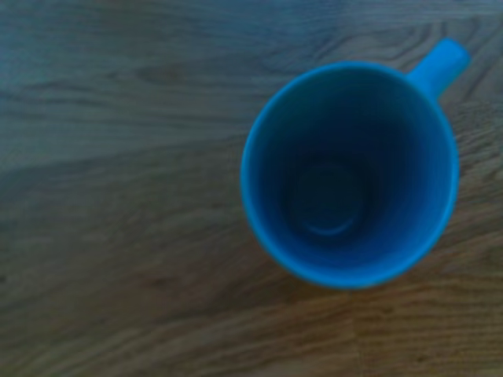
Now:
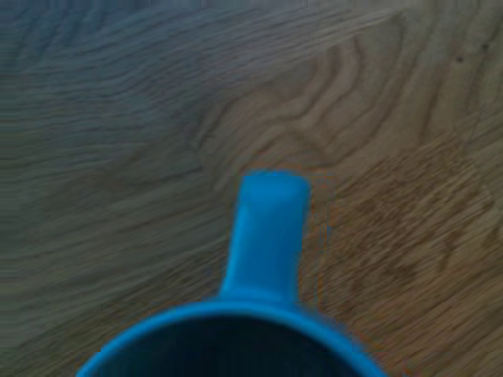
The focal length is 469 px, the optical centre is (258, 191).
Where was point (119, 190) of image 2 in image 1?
[260, 69]
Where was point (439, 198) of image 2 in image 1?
[464, 140]
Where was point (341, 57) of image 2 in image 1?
[430, 31]
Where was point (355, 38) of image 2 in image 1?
[443, 22]
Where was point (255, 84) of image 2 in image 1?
[369, 30]
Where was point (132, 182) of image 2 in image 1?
[270, 66]
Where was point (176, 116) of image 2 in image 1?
[311, 34]
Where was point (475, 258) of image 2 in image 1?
[475, 185]
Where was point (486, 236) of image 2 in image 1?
[487, 174]
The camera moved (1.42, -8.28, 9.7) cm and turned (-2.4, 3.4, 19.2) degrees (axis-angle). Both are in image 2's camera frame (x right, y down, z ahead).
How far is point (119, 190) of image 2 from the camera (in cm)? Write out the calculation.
Same point in image 1: (260, 69)
Lens distortion: small
Corrected for the turn = (260, 69) rotated by (2.4, -3.4, -19.2) degrees = (188, 59)
Shift in y = 59 - 190 = -131 px
Pixels from centre = 59 - 191 = -132 px
Depth = (focal length · move down - pixels from centre · move ahead) / shift = (469 · (-8.28) - (-132) · 9.7) / (-131) = (-3883.32 - (-1280.4)) / (-131) = -2602.92 / (-131) = 19.9 cm
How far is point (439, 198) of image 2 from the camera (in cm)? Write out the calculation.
Same point in image 1: (464, 140)
Lens distortion: small
Corrected for the turn = (464, 140) rotated by (2.4, -3.4, -19.2) degrees = (403, 62)
Shift in y = 62 - 198 = -136 px
Pixels from centre = 62 - 191 = -129 px
Depth = (focal length · move down - pixels from centre · move ahead) / shift = (469 · (-8.28) - (-129) · 9.7) / (-136) = (-3883.32 - (-1251.3)) / (-136) = -2632.02 / (-136) = 19.4 cm
